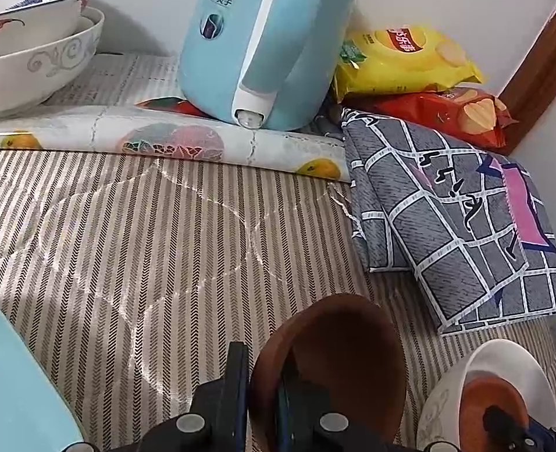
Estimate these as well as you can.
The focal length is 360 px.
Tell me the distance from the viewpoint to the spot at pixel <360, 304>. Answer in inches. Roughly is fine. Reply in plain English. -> Along the camera's viewing axis, the spot at pixel <360, 304> is 5 inches out.
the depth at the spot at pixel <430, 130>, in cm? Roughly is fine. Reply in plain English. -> The spot at pixel <430, 130> lies at roughly 30 centimetres from the camera.
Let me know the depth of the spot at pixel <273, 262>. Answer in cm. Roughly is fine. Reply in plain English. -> Looking through the camera, the spot at pixel <273, 262> is about 24 centimetres away.
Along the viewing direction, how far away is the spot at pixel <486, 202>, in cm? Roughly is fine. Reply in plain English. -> The spot at pixel <486, 202> has a depth from the camera of 30 centimetres.
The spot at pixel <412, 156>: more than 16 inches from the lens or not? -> No
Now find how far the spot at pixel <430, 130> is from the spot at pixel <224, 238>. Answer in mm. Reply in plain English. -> A string stretched from the spot at pixel <224, 238> to the spot at pixel <430, 130> would measure 209 millimetres.
